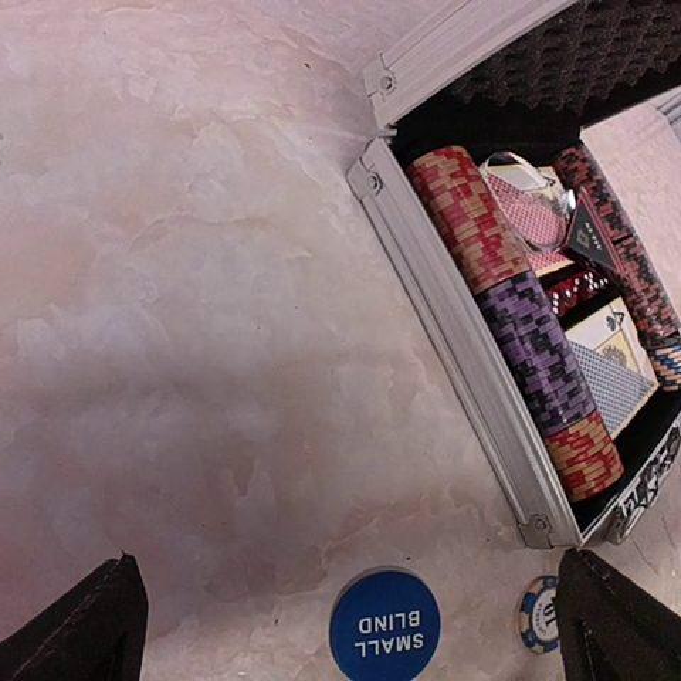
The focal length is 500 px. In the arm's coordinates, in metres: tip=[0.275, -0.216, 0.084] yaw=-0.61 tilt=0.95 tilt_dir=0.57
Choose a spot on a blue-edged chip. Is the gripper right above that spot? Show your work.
Blue-edged chip: pixel (536, 624)
Going straight down, the gripper lands at: (241, 569)
Gap right in the picture ≈ 0.143 m
Gap up in the picture ≈ -0.039 m
Picture right, in the arm's axes = (cos(yaw), sin(yaw)) = (cos(-0.61), sin(-0.61)) = (0.820, -0.573)
Picture up, in the arm's axes = (-sin(yaw), cos(yaw)) = (0.573, 0.820)
Move = gap right × picture right + gap up × picture up = 0.143 × (0.820, -0.573) + (-0.039) × (0.573, 0.820) = (0.095, -0.114) m
Target = tip + move = (0.275, -0.216) + (0.095, -0.114) = (0.370, -0.330) m
Length of the move = √(0.095² + (-0.114)²) = 0.148 m
Lined up (within 0.02 m)? 0.148 ≥ 0.02, so no
